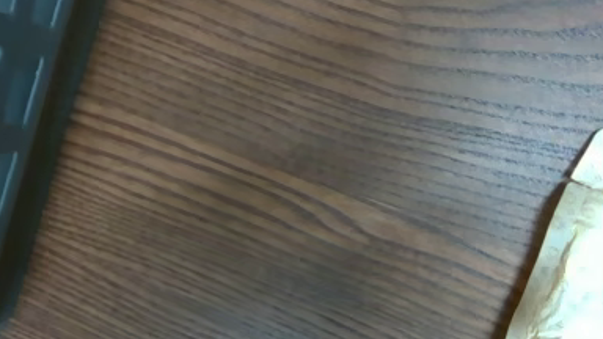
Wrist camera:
does the surface at 432,286 sit further than 15 cm away from the lens
(yes/no)
yes
What's the as-the-crow-flies distance from the surface at 164,331 to the surface at 214,10? Use a full sentence.
The Euclidean distance from the surface at 164,331 to the surface at 214,10 measures 14.9 cm.
Please give distance of the surface at 360,5 from the surface at 471,52. Use a full sentence.
Taking depth into account, the surface at 360,5 and the surface at 471,52 are 5.1 cm apart.
